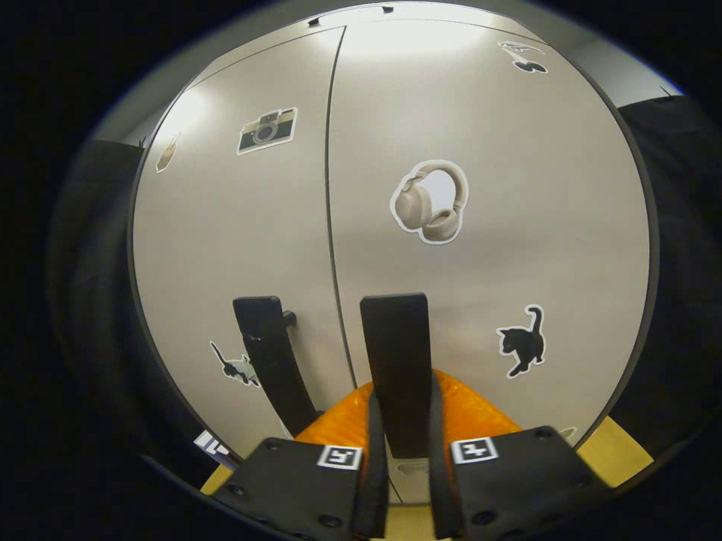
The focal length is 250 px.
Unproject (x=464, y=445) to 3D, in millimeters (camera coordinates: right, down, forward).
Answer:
(31, 66, 54)

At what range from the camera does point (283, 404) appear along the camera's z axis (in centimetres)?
12.5

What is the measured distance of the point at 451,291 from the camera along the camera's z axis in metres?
0.14

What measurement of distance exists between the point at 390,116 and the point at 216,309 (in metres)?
0.21

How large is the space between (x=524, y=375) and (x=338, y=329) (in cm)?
14.3

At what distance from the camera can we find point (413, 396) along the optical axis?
0.11 meters

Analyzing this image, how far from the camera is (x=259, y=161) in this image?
153 millimetres

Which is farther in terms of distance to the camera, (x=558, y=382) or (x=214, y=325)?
(x=214, y=325)

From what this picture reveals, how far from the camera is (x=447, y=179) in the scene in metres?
0.13

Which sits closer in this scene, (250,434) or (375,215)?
(375,215)

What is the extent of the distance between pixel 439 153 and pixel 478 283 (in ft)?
0.31

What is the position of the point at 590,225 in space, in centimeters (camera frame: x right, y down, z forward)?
(15.8, -3.9, 10.9)

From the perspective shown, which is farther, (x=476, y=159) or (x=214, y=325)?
(x=214, y=325)

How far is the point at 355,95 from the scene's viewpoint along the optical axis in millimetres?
131

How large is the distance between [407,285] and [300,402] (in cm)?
10.6

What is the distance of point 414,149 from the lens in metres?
0.13

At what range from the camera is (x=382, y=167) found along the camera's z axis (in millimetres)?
136

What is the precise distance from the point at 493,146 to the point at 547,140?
0.05 m

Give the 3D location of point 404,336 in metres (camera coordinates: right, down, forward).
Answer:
(0.020, 0.036, 0.108)

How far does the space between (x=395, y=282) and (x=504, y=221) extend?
80 millimetres

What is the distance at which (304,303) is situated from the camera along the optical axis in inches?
6.17
